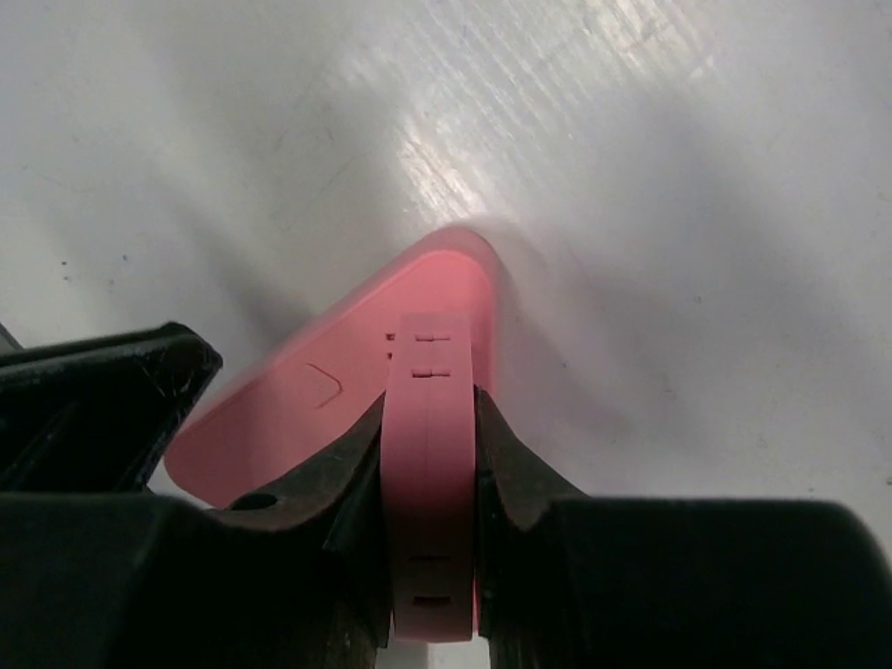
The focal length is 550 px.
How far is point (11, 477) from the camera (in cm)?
11.4
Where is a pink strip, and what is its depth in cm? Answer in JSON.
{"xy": [428, 400], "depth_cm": 10.0}
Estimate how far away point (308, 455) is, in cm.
18.3
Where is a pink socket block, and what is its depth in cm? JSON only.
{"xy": [286, 410], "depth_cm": 17.7}
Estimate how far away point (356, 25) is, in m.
0.169
